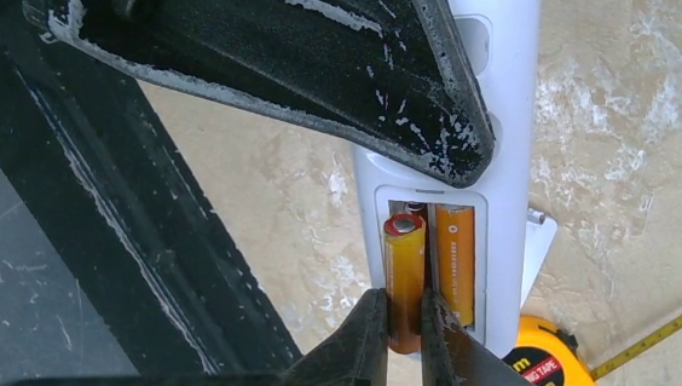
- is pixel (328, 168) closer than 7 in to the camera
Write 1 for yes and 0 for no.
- 0
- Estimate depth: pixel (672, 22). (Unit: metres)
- The depth is 0.226 m.
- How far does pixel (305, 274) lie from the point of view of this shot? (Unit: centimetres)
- Approximately 31.1 cm.
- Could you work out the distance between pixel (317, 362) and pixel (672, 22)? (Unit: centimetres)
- Around 23.5 cm, point to point.
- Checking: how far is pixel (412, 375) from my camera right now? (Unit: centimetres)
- Around 31.3 cm.
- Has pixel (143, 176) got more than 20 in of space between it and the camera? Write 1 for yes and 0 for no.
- 0
